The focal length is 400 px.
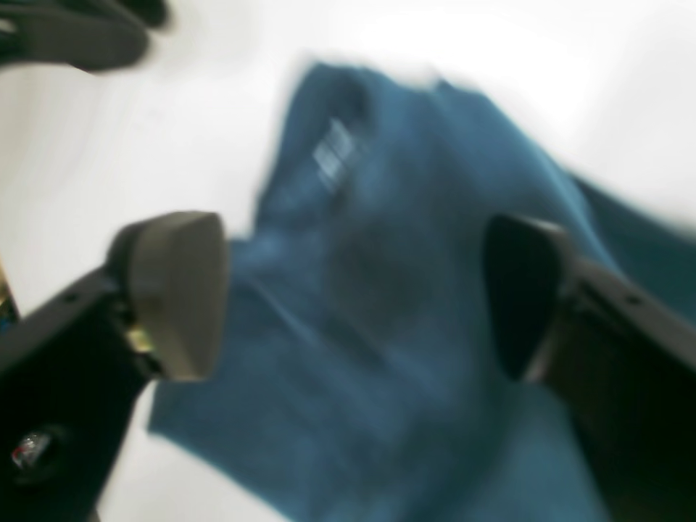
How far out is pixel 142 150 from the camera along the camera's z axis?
0.287m

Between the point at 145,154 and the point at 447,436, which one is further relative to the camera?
the point at 145,154

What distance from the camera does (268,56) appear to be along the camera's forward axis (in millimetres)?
273

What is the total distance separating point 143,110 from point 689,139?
33.7 centimetres

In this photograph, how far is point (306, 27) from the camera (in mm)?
270

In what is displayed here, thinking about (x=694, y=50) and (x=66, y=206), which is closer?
(x=694, y=50)

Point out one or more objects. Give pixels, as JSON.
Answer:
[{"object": "T-shirt", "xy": [396, 182]}]

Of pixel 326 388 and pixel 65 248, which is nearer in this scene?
pixel 326 388

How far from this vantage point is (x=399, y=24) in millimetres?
249

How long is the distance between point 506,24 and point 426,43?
0.046 meters

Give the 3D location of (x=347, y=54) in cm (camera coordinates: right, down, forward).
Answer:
(0.0, -13.3, 25.5)

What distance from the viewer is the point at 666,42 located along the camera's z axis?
0.201 m

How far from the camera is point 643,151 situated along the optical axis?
193 millimetres

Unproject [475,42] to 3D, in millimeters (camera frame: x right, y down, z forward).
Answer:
(75, -128, 232)

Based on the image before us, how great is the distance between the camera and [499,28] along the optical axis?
0.754ft

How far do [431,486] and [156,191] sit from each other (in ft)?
0.817

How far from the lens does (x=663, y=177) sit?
0.615ft

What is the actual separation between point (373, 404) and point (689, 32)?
9.92 inches
